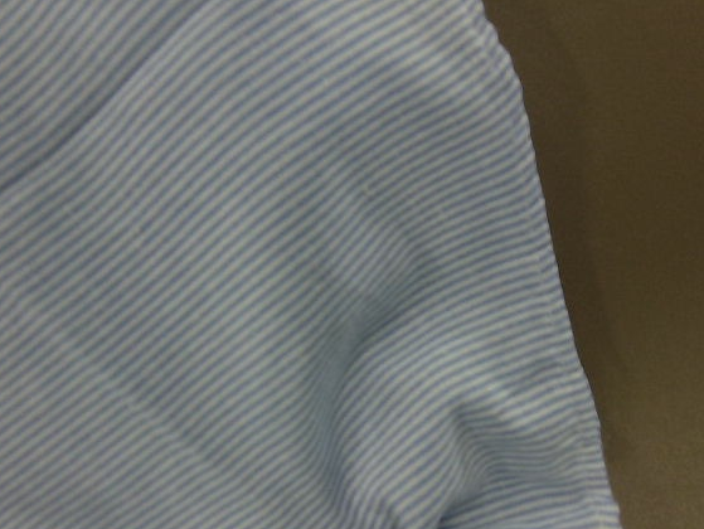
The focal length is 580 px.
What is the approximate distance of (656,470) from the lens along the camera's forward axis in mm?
150

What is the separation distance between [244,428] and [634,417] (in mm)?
98

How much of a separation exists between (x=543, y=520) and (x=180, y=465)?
3.58 inches

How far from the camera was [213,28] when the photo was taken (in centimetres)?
13.0

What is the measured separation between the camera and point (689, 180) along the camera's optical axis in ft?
0.46

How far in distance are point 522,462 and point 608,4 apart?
0.369 ft

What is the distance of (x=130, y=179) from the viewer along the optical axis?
0.440ft

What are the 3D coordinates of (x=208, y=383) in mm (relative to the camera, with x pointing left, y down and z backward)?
(34, 28, -141)

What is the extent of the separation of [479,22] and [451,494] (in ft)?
0.36

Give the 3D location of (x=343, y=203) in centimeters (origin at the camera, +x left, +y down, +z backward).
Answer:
(0.2, -1.4, -13.6)

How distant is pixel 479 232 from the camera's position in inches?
5.47

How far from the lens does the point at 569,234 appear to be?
141mm

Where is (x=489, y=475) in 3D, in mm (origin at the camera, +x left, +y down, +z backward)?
(-34, 53, -145)

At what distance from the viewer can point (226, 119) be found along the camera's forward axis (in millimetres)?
133

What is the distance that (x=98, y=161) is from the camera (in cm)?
13.4

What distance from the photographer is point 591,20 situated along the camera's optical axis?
0.448 feet

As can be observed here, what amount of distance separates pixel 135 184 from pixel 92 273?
0.02 metres

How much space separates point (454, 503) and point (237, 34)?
0.12 m
